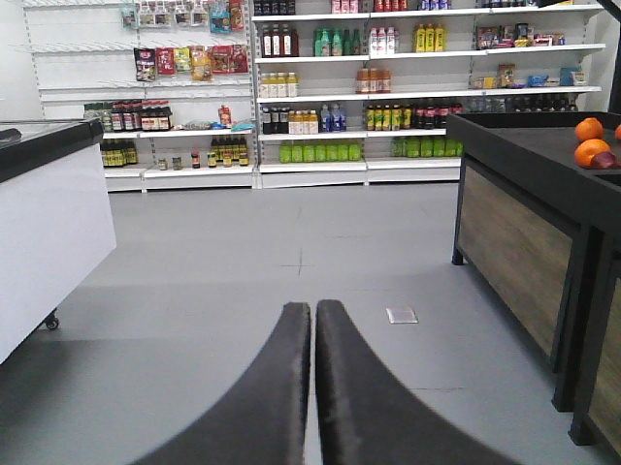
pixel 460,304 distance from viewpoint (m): 2.05
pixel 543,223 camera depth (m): 1.48
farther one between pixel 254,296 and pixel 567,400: pixel 254,296
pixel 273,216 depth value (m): 3.26
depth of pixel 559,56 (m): 3.91
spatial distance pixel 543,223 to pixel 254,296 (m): 1.24
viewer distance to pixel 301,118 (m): 3.85
